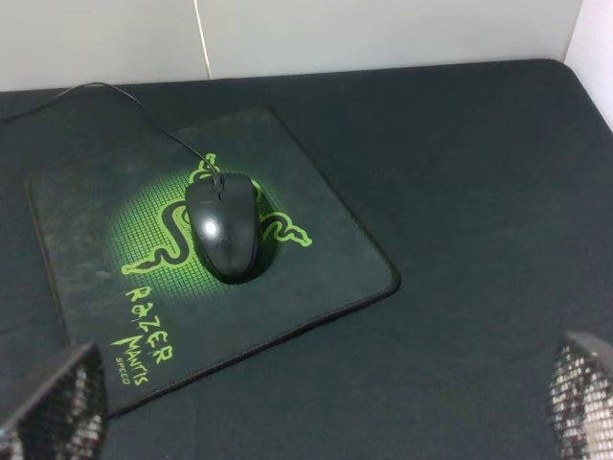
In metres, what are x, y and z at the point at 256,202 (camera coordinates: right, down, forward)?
(-0.039, -0.026, 0.466)

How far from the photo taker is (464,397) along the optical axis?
381mm

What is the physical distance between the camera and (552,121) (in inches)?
22.40

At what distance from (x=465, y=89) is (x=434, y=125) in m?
0.071

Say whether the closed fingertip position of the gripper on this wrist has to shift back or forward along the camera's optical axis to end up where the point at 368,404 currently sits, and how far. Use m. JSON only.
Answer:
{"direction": "forward", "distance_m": 0.260}

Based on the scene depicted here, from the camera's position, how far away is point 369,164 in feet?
1.762

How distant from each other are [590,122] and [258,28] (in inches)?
13.54

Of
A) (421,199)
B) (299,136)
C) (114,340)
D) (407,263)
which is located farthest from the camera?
(299,136)

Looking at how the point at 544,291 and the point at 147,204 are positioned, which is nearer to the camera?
the point at 544,291

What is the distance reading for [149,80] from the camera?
2.093 ft

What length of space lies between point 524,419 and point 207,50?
46.6 centimetres

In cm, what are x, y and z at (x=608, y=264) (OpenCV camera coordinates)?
(23.3, 2.4, 44.8)

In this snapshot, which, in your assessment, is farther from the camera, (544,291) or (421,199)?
(421,199)

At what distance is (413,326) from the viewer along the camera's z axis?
1.371 feet

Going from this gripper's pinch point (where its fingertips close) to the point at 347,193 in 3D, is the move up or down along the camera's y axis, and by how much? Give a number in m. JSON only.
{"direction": "up", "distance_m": 0.067}

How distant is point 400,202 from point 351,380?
0.578 feet

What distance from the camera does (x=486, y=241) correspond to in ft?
1.538

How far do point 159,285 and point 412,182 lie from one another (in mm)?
237

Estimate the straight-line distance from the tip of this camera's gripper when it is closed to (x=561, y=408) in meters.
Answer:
0.052

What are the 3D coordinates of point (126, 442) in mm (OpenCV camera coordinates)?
(-113, 132, 370)

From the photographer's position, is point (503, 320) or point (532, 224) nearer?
point (503, 320)

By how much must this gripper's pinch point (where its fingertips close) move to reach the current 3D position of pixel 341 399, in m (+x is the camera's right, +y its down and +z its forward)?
(0.020, 0.078, 0.264)

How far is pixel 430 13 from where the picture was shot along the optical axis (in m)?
0.605

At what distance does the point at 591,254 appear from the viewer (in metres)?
0.455

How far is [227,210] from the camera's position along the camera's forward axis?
1.485 feet

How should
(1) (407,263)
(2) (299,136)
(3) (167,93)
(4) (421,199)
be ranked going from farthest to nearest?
(3) (167,93), (2) (299,136), (4) (421,199), (1) (407,263)

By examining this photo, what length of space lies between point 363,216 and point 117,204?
0.707 feet
